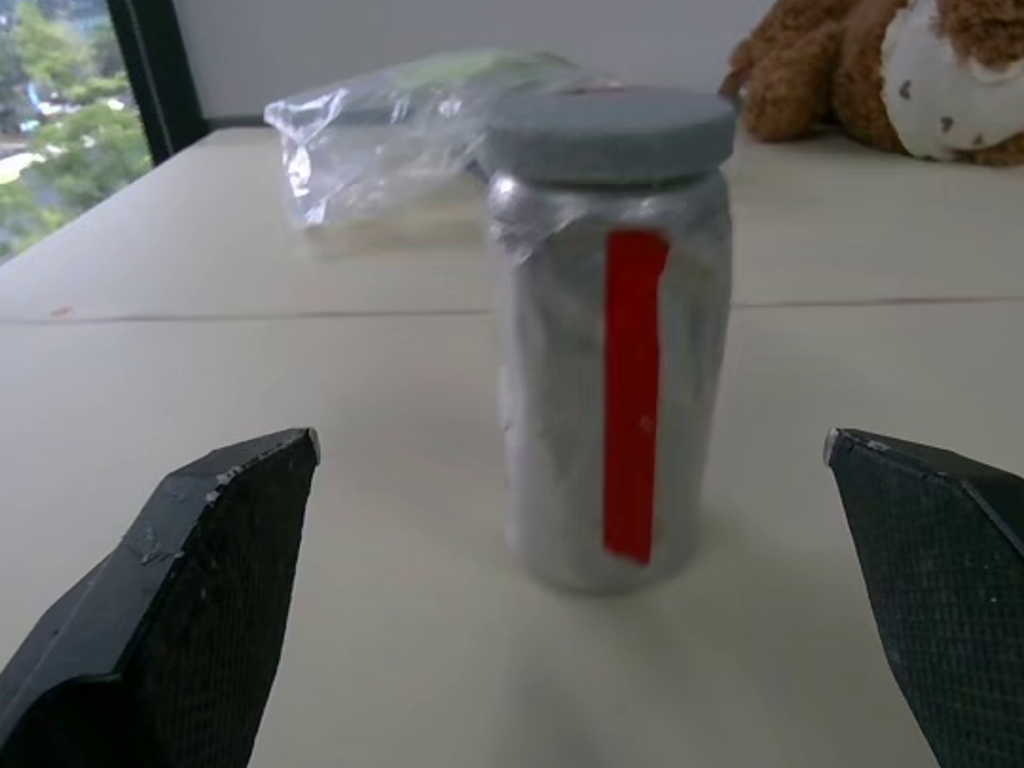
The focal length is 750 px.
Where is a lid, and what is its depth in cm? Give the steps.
Location: (607, 133)
Opposite edges: (486, 137), (732, 137)
Apparent size = 732 - 486 = 246 px
True size ≈ 4.2 cm
Depth = focal length × true size / apparent size = 750 × 4.2 / 246 = 12.8 cm
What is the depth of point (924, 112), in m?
0.389
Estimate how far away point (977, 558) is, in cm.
7.0
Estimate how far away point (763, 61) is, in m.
0.464
